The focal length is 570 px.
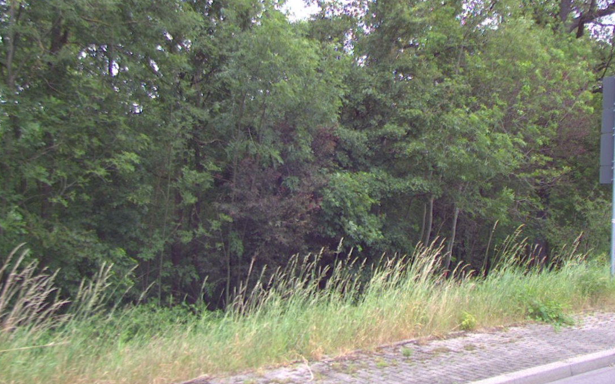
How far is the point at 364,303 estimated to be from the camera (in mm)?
6809

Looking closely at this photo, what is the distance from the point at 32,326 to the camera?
32.7 feet

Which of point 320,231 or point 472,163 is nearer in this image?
point 320,231

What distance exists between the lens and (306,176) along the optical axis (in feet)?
41.1

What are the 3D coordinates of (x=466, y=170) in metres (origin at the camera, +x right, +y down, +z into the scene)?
(3.78, -0.49, 13.74)

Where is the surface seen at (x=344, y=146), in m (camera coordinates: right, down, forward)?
(0.95, -1.14, 14.94)

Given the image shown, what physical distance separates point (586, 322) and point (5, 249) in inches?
350

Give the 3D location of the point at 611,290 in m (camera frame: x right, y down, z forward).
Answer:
(5.21, 1.63, 9.96)

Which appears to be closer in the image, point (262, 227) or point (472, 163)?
point (262, 227)

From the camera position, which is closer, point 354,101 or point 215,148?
point 215,148

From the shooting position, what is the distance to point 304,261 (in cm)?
1427

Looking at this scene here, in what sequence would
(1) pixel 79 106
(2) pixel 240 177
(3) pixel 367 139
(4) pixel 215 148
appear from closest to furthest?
(1) pixel 79 106, (2) pixel 240 177, (4) pixel 215 148, (3) pixel 367 139

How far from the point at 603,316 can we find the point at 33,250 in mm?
9156

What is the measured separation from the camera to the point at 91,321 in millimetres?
10185

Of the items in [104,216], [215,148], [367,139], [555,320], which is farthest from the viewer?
[367,139]

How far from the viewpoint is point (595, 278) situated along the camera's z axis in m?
9.69

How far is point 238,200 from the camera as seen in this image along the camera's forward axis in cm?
1302

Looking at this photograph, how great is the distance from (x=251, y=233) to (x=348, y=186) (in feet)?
9.06

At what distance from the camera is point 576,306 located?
9280mm

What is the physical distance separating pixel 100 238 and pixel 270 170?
4221 mm

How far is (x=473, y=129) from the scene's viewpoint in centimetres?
1465

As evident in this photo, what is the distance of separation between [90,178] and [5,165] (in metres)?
1.82

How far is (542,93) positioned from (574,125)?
431cm
